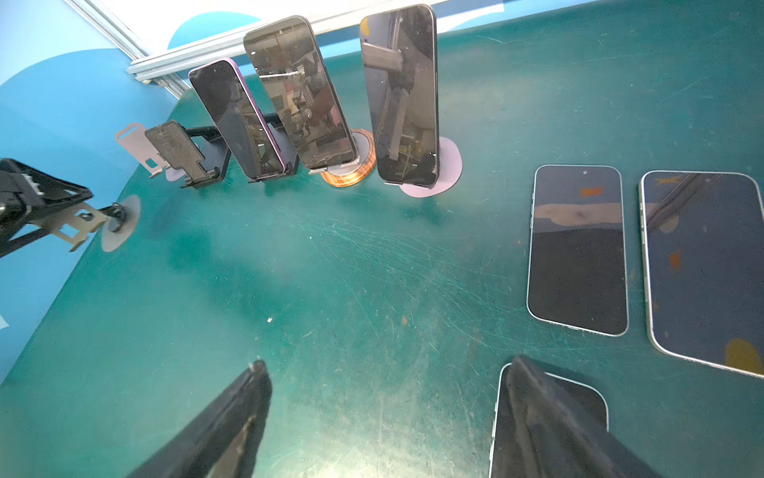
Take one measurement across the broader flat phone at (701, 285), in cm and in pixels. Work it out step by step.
Actual size ≈ 15.2 cm
Edge pixels: (701, 171), (701, 363)
Size in the image = 363 - 171 = 192 px
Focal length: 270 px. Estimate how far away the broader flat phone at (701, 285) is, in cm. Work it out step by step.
Distance = focal length × actual size / size in the image = 270 × 15.2 / 192 = 21.4 cm
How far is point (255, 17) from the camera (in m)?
0.509
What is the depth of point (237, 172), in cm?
46.8
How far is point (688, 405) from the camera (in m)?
0.185
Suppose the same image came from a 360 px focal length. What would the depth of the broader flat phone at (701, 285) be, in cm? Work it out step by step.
Distance = focal length × actual size / size in the image = 360 × 15.2 / 192 = 28.5 cm
